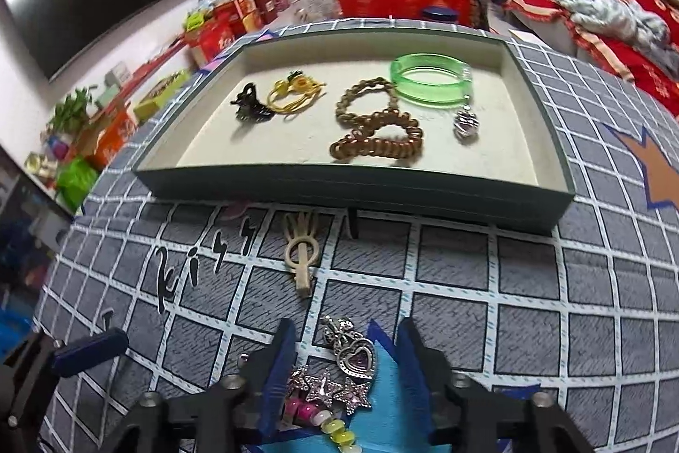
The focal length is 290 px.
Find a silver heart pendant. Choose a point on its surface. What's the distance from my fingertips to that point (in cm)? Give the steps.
Where the fingertips would meet: pixel (346, 334), depth ~ 12.9 cm
Silver heart pendant: pixel (356, 360), depth ~ 12.2 cm
Ahead = object depth - fingertip depth = 12.2 - 12.9 = -0.7 cm
Right of the fingertips ~ 0.4 cm
Down from the fingertips ~ 1.0 cm
Distance = sqrt(ahead**2 + right**2 + down**2) = sqrt((-0.7)**2 + 0.4**2 + 1.0**2) = 1.3 cm
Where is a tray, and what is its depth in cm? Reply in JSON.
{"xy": [262, 152], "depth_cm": 19.7}
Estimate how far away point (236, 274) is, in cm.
15.5
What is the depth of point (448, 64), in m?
0.21
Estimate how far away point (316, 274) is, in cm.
14.9
